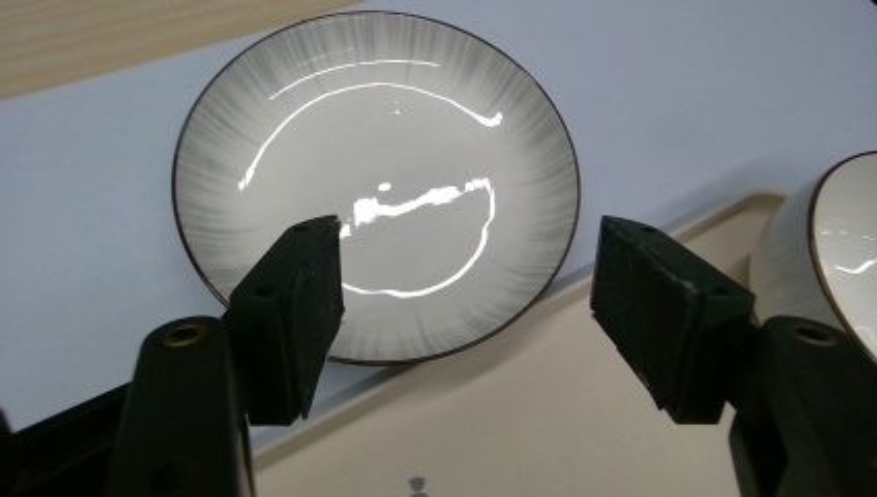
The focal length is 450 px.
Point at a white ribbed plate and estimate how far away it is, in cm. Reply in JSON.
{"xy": [377, 177], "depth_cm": 22.8}
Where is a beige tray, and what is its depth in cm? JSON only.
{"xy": [536, 413], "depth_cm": 19.6}
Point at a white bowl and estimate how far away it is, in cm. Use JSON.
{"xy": [832, 249], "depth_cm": 23.5}
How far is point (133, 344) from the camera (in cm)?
19.1
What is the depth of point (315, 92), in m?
0.238
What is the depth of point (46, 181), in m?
0.216
